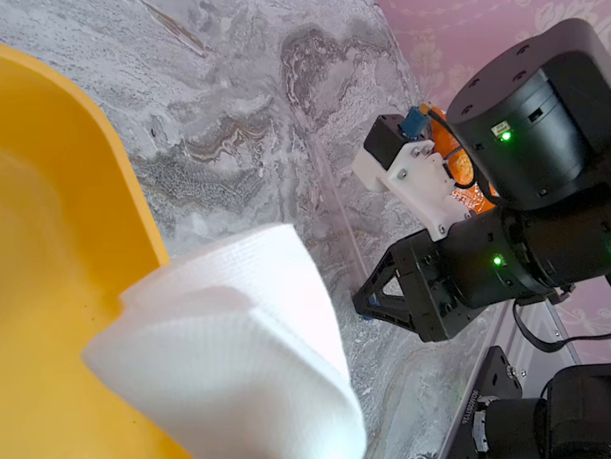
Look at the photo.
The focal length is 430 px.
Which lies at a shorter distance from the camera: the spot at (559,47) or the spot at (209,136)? Between the spot at (209,136) and the spot at (559,47), the nearer to the camera turns out to be the spot at (559,47).
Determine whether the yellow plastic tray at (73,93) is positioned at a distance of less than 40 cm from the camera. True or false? True
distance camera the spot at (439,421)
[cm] The spot at (439,421) has a depth from the camera of 39.2 cm.
